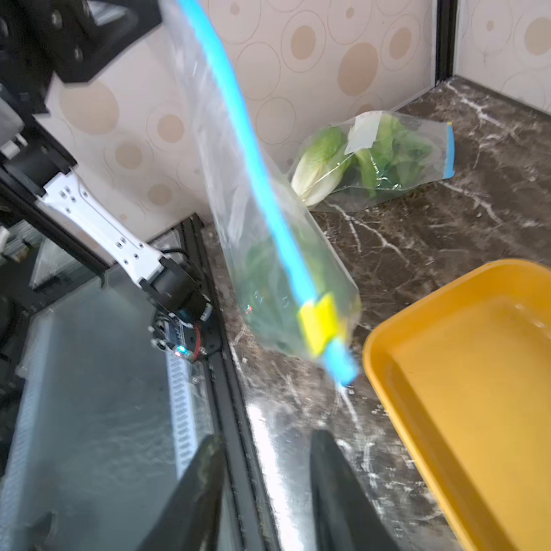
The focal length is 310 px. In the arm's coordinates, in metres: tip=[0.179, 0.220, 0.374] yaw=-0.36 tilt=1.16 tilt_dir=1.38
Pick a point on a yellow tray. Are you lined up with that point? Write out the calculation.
Yellow tray: pixel (550, 418)
Spot straight below the gripper: (380, 512)
Gap right in the image ~ 0.203 m
Gap up in the image ~ 0.080 m
Image right, in the arm's axes = (cos(yaw), sin(yaw)) = (cos(-0.36), sin(-0.36)) = (0.936, -0.352)
Image up, in the arm's axes = (-sin(yaw), cos(yaw)) = (0.352, 0.936)
Move = gap right * image right + gap up * image up = 0.203 * (0.936, -0.352) + 0.080 * (0.352, 0.936) = (0.218, 0.003) m
Target = tip + move = (0.179, 0.220) + (0.218, 0.003) = (0.397, 0.223) m
Length of the move = sqrt(0.218**2 + 0.003**2) = 0.218 m
Lined up (within 0.02 m)? 0.218 >= 0.02, so no
